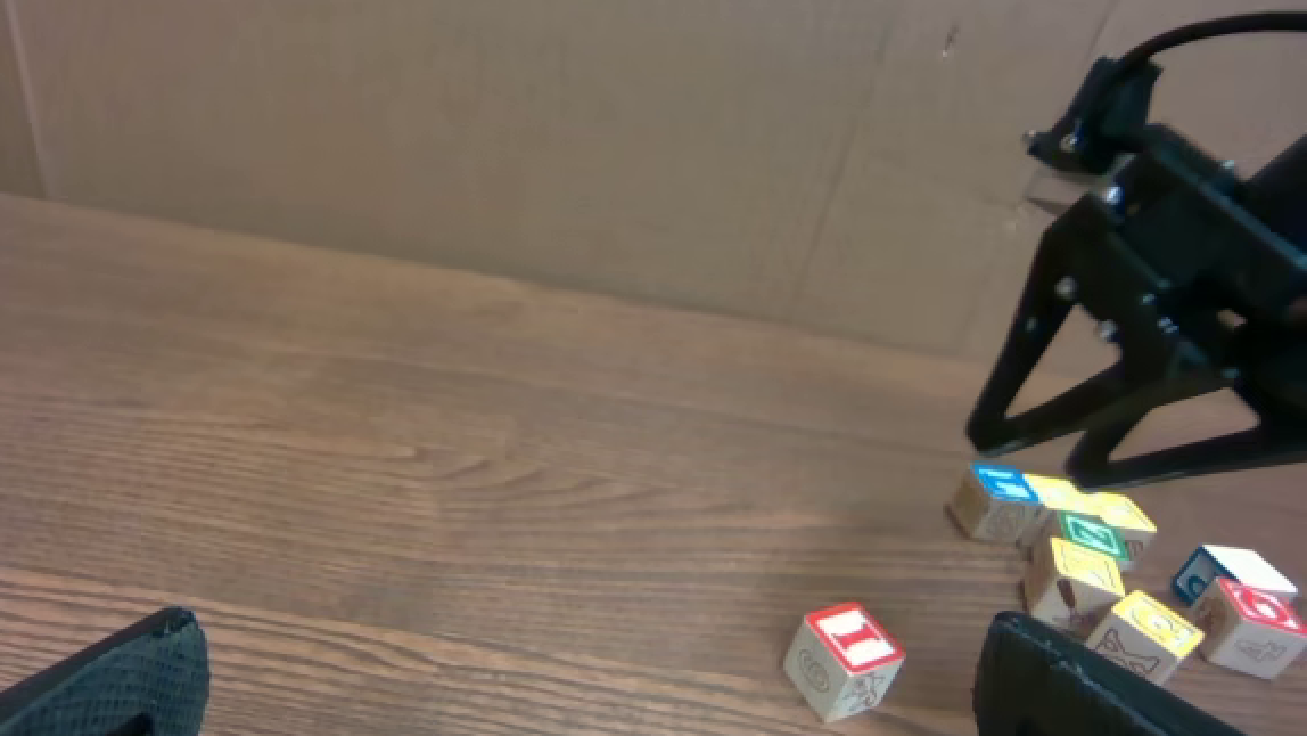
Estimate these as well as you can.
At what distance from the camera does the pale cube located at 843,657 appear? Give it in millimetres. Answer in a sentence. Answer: Relative to the camera, the pale cube located at 843,657 sits at a depth of 280 millimetres.
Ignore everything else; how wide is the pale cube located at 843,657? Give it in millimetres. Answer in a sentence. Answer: The estimated width of the pale cube located at 843,657 is 44 millimetres.
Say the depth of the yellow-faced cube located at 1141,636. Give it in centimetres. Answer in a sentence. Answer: Measured from the camera, the yellow-faced cube located at 1141,636 is 32.1 centimetres away.
